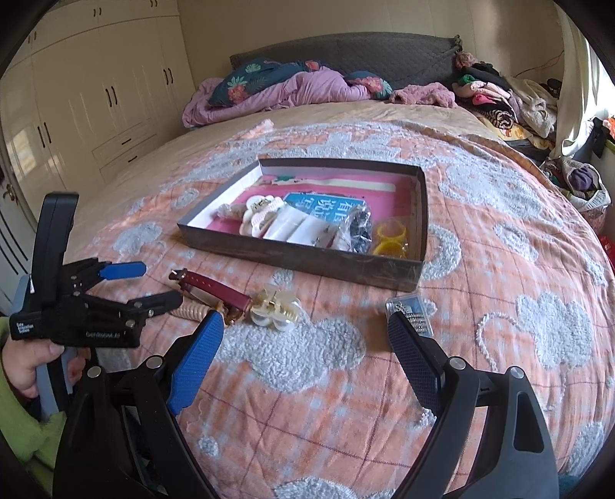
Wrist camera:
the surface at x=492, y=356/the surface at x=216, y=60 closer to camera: the surface at x=492, y=356
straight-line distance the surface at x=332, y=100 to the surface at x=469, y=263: 144.1 cm
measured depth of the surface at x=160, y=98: 180.2 cm
